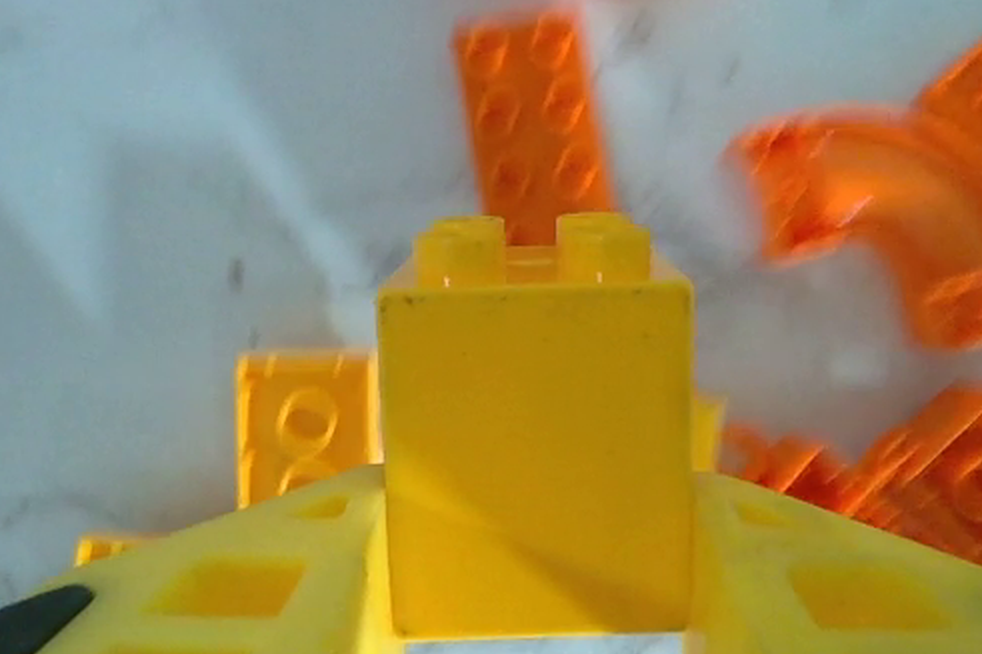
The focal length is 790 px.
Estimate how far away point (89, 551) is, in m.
0.184
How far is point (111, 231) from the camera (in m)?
0.193
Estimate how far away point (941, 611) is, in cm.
6.3
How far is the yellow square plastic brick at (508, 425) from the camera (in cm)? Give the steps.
Real span ≈ 3.2 cm
Endpoints: (382, 430), (692, 420)
Span in pixels = √((692 − 382)² + (430 − 420)²) = 310 px
Distance = focal length × real span / span in pixels = 790 × 3.2 / 310 = 8.2 cm
